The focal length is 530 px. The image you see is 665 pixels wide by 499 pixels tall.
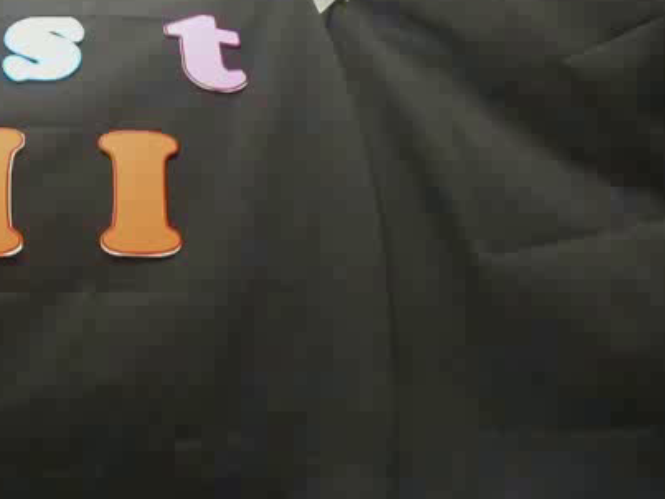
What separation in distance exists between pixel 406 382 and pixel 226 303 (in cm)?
47.9

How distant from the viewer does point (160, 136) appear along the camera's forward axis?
121.7cm

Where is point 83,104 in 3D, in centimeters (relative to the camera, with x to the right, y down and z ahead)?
(-56.4, -42.7, 116.1)

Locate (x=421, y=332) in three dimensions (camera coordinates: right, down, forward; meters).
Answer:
(0.218, 0.209, 1.237)

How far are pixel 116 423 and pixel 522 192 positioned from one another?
3.612 feet

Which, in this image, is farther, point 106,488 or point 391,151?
point 391,151

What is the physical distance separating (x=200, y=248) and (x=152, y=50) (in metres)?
0.639

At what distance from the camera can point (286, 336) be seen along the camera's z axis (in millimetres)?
1204

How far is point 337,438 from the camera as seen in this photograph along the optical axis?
118.8 centimetres

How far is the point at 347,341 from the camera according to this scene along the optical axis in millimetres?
1242

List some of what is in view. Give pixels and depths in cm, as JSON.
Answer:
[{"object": "black cloth wall", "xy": [50, 399], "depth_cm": 96.8}]

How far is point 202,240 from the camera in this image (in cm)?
119.0

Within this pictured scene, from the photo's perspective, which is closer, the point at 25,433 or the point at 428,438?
the point at 25,433

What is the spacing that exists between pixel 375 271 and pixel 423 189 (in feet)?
0.865

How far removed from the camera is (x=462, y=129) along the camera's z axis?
1.285 m

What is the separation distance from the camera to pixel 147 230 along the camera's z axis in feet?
3.754

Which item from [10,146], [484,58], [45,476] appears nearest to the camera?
[45,476]

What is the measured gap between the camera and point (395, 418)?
124.2cm
